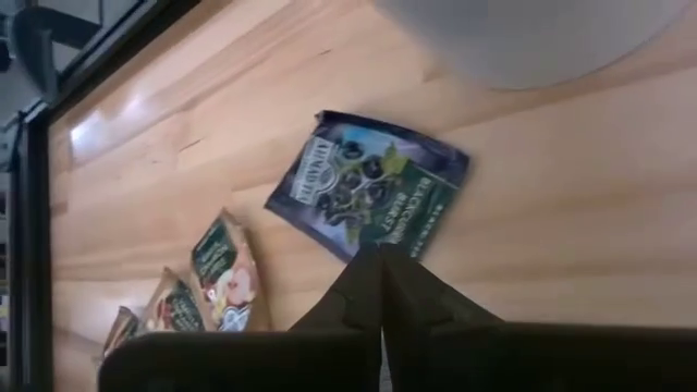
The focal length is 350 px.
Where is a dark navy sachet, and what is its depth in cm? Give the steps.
Position in the image: (368, 186)
Endpoints: (302, 148), (436, 225)
Size in pixels = sqrt((436 - 302)**2 + (225 - 148)**2) = 155 px
Real size ~ 6.3 cm
Distance = focal length * real size / size in pixels = 350 * 6.3 / 155 = 14.2 cm
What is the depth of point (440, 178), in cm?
13.2
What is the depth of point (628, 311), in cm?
10.1
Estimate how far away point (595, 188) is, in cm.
10.7
